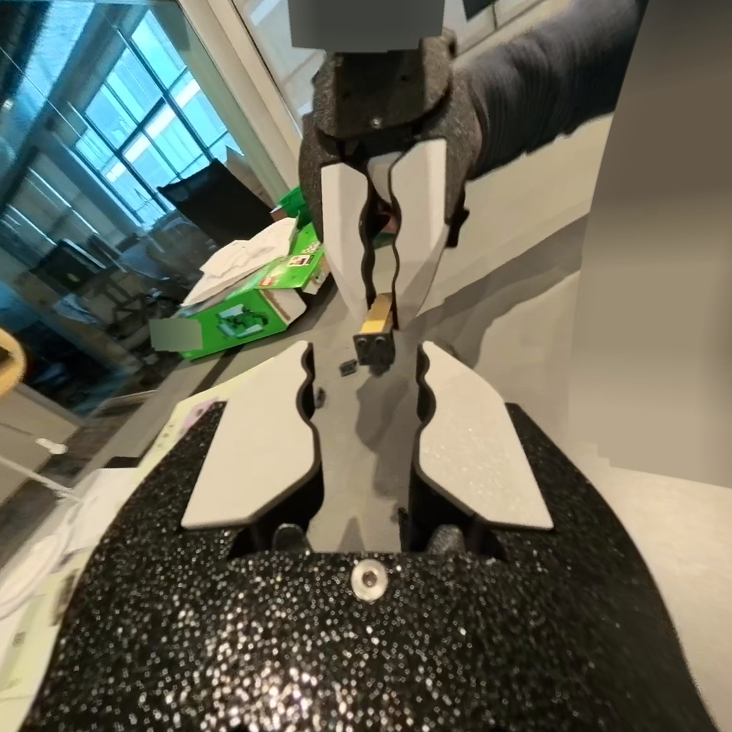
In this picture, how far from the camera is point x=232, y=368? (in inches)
about 18.3 in
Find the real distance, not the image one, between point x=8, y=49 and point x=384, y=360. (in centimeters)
about 533.4 cm
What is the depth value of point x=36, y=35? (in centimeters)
about 290.6 cm
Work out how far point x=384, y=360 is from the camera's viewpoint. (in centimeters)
about 13.8 cm
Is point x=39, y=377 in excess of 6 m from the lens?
no
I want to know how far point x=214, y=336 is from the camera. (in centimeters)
about 50.8 cm
